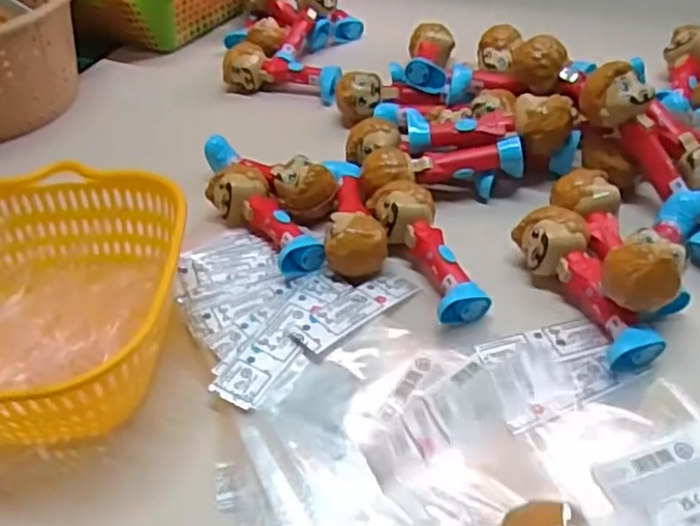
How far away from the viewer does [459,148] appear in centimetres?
54.7

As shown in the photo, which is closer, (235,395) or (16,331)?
(235,395)

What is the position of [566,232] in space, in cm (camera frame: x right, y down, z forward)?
(14.1, -2.0, 46.0)

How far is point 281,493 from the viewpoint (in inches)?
14.43

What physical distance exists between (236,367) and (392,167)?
203mm

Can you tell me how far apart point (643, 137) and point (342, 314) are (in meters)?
0.254

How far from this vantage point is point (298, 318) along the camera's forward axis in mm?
454

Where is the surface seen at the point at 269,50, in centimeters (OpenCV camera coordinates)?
(-8.7, -22.9, 74.6)

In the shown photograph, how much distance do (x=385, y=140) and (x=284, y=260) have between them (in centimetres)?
15.0

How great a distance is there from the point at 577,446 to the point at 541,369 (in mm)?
54

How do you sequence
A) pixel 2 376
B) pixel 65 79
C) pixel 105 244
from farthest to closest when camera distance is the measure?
pixel 65 79 > pixel 105 244 > pixel 2 376

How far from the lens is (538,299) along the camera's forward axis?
468 millimetres

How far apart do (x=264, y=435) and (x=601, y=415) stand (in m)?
0.191

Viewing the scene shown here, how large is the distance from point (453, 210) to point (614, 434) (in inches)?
8.60

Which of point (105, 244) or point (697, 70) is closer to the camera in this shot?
point (105, 244)

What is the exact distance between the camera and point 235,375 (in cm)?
42.0

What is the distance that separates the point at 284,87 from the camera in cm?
72.0

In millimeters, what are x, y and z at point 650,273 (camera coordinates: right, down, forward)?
(169, 6, 397)

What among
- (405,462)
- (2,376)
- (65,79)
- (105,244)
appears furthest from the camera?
(65,79)

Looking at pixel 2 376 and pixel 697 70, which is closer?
pixel 2 376

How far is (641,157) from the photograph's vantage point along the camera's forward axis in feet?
1.674

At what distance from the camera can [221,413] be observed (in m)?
0.411

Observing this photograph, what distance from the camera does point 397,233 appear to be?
0.499m
